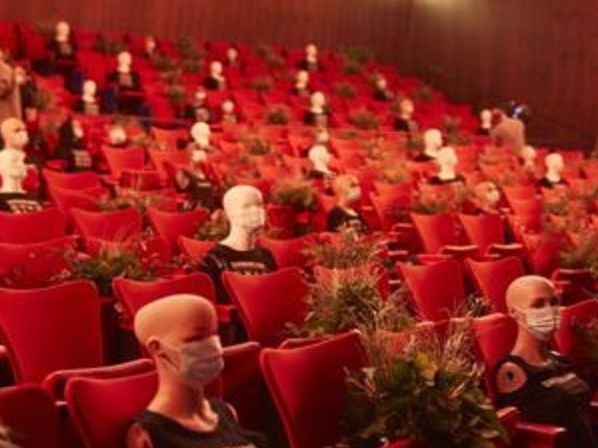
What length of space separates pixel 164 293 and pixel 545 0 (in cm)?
1323

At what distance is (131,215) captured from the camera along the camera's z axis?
5.45m

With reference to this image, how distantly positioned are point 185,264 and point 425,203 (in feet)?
9.49

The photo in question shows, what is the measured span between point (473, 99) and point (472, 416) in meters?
14.4

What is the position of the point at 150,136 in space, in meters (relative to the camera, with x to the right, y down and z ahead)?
(-1.26, -0.74, 9.83)

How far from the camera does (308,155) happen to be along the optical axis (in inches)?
387

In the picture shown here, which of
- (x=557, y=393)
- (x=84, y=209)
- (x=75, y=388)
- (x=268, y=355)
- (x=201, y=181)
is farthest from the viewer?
(x=201, y=181)

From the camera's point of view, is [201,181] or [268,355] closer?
[268,355]

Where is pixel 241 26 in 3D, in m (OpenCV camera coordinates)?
(-0.84, -2.86, 16.80)

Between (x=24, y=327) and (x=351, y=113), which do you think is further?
(x=351, y=113)

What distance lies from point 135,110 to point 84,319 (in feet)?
29.2

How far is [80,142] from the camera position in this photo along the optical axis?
8402 mm

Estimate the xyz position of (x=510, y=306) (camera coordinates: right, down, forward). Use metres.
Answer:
(0.64, 0.25, 3.50)

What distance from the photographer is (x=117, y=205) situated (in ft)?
19.7

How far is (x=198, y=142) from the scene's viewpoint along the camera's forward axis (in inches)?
356

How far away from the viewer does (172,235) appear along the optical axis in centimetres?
561

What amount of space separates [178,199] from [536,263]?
2125mm

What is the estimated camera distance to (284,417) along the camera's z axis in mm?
2818

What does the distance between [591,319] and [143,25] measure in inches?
503

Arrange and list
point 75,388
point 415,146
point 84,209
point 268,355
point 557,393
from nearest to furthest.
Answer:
point 75,388, point 268,355, point 557,393, point 84,209, point 415,146

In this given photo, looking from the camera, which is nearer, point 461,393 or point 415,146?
point 461,393

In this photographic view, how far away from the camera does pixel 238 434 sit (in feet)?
8.06

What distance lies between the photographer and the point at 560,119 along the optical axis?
51.2 feet
